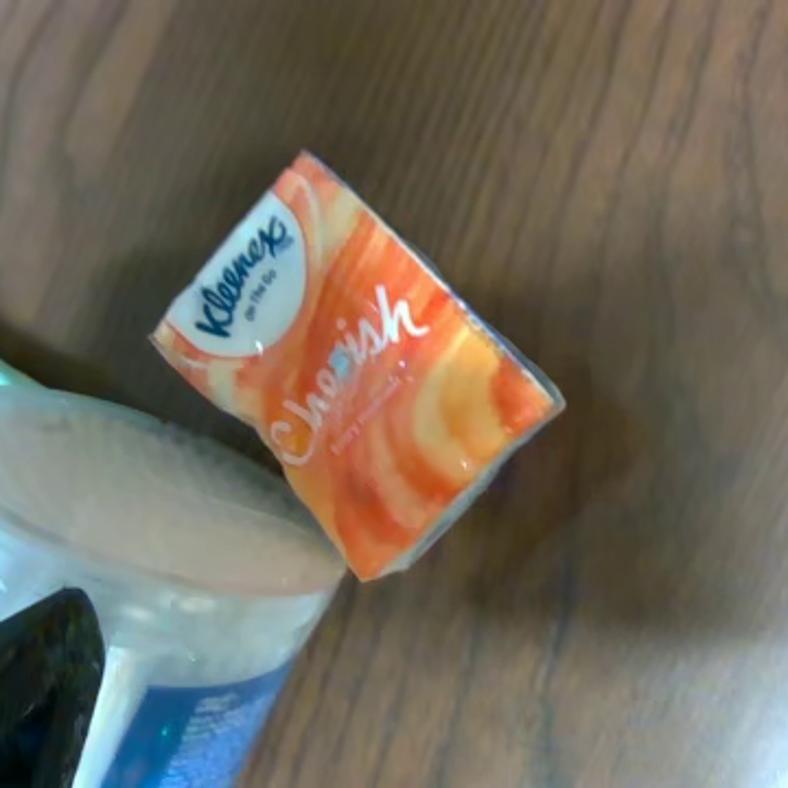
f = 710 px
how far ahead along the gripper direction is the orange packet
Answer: The forward offset of the orange packet from the gripper's fingertips along the tool axis is 5.9 cm.
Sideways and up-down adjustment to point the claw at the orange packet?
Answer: Depth aside, aligning with the orange packet needs a move of 2.4 cm to the left and 2.3 cm up.
